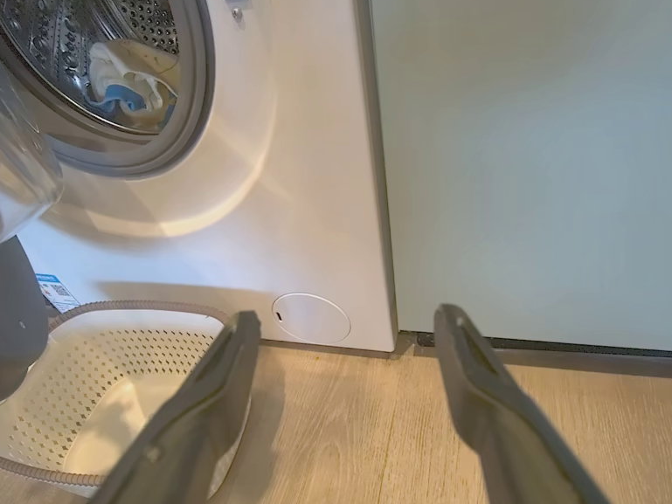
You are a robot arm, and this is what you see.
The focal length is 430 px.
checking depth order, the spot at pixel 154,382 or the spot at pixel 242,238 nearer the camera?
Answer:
the spot at pixel 242,238
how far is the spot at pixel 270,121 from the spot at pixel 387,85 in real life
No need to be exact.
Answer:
~12 centimetres
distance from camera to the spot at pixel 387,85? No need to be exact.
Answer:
~35 centimetres
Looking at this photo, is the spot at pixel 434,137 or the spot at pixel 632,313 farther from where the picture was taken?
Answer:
the spot at pixel 632,313
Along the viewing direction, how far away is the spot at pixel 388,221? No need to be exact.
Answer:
~46 centimetres
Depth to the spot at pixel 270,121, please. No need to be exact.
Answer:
~40 centimetres
